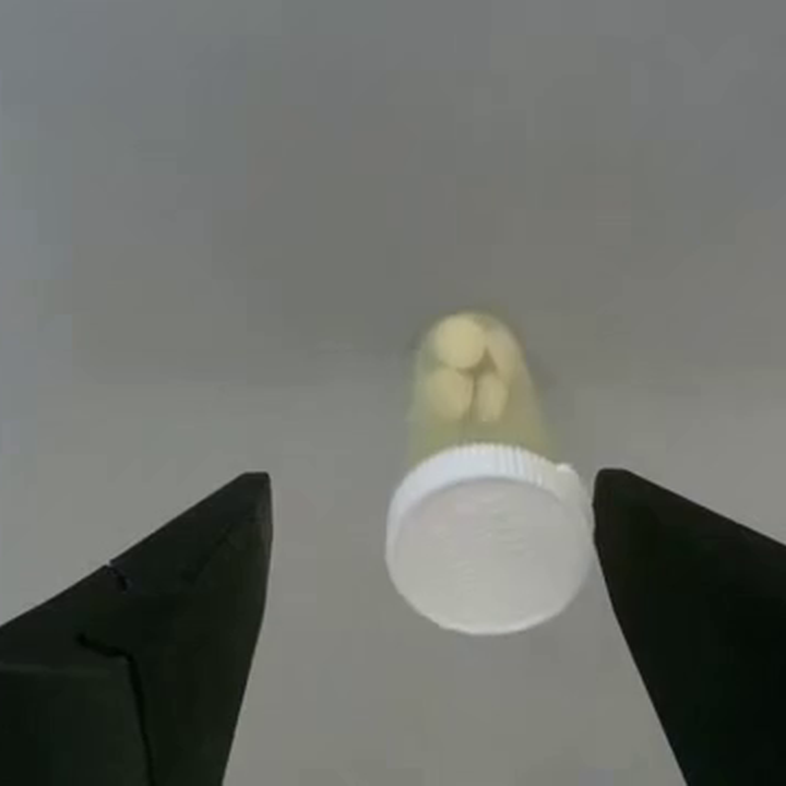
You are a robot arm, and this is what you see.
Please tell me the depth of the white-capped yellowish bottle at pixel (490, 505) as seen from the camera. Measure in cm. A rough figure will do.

9 cm

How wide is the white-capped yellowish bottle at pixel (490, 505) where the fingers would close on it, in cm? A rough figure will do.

2 cm

